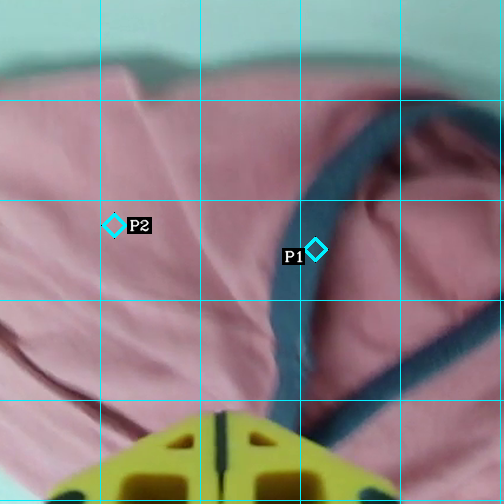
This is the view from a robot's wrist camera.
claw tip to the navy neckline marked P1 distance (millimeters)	91
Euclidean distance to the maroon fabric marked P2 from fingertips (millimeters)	140
